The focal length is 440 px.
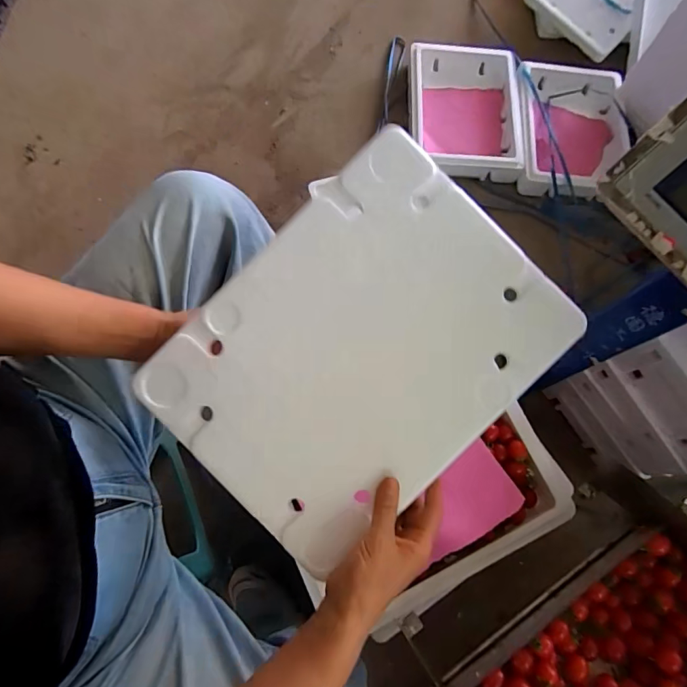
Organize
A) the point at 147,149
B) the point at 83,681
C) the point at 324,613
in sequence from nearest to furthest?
the point at 324,613
the point at 83,681
the point at 147,149

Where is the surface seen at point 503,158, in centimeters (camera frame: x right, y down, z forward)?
(37.0, -42.4, 101.1)

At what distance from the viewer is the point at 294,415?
1.327ft

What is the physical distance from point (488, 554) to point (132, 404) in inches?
18.07

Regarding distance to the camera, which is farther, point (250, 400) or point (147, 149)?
point (147, 149)

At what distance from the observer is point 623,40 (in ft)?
3.607

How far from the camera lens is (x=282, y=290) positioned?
416mm

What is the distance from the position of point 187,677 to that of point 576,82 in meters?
1.385

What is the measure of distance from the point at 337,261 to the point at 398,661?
2.369 feet

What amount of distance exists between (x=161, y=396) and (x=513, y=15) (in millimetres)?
1367

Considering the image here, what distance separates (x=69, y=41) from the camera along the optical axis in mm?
1176

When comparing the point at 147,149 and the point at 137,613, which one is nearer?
the point at 137,613

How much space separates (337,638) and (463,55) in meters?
1.257

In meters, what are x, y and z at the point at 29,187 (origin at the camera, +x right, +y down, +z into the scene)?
(-0.672, -0.332, 0.992)

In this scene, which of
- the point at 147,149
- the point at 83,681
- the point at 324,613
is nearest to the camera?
the point at 324,613

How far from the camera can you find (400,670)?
0.732m

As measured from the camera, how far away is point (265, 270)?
41.5 centimetres

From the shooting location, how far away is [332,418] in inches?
15.84

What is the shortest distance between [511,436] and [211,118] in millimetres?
971

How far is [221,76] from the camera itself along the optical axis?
3.651 ft

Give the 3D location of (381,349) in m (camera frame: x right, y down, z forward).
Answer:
(0.037, 0.006, 0.413)

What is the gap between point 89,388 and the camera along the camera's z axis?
19.28 inches

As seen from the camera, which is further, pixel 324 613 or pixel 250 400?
pixel 250 400
